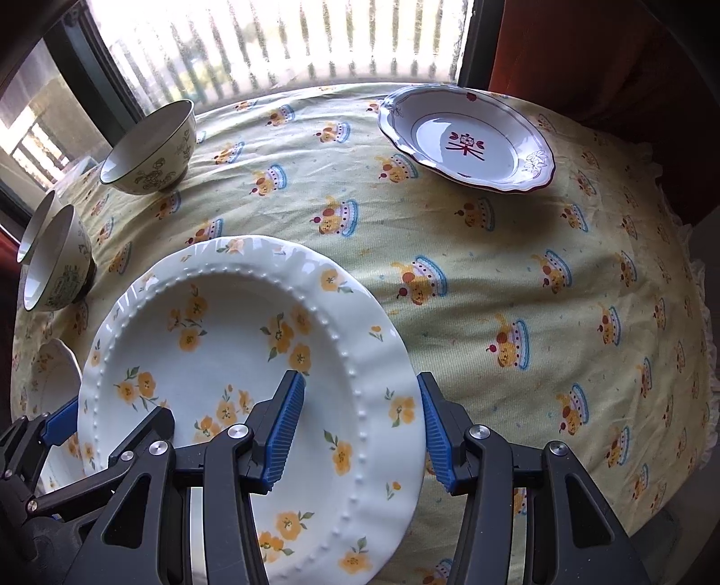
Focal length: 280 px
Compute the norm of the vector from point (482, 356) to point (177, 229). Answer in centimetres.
28.0 cm
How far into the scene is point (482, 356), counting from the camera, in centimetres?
17.3 cm
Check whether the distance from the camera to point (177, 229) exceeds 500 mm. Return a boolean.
False
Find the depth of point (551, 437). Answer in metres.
0.152 m
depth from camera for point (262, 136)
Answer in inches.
9.9 in
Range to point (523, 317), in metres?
0.179 m
